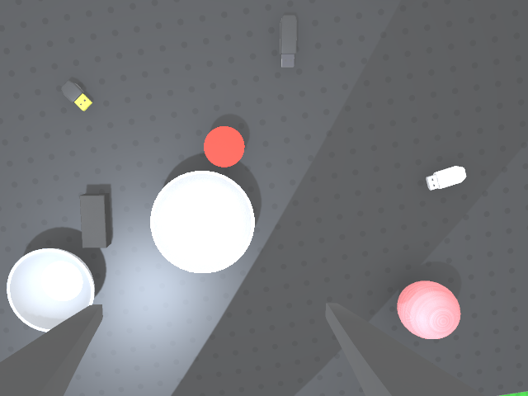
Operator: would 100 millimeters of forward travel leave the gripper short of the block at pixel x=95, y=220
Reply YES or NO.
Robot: YES
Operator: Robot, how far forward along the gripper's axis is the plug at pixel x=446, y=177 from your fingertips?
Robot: roughly 288 millimeters
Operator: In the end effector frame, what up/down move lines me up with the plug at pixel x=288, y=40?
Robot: 132 millimeters up
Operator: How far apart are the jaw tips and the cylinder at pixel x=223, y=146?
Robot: roughly 280 millimeters
